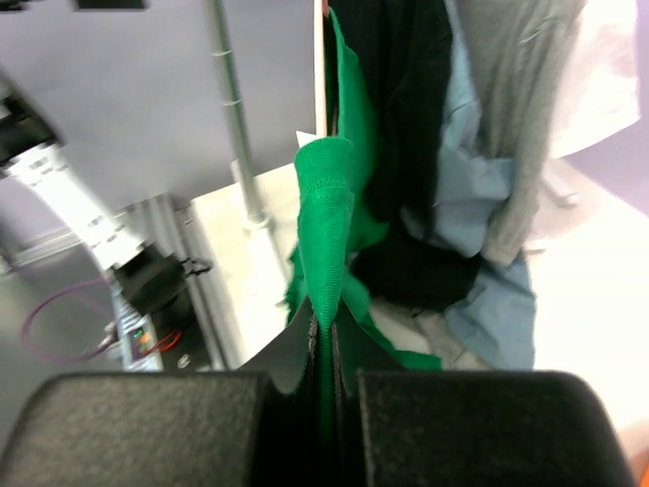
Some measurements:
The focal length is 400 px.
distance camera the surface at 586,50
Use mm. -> The depth is 362mm.
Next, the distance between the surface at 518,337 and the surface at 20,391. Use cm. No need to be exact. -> Approximately 70cm.
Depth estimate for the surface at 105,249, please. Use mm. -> Maybe 499mm.
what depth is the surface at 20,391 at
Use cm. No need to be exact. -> The depth is 56cm.
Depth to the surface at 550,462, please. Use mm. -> Its depth is about 29mm.
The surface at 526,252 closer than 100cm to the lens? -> yes
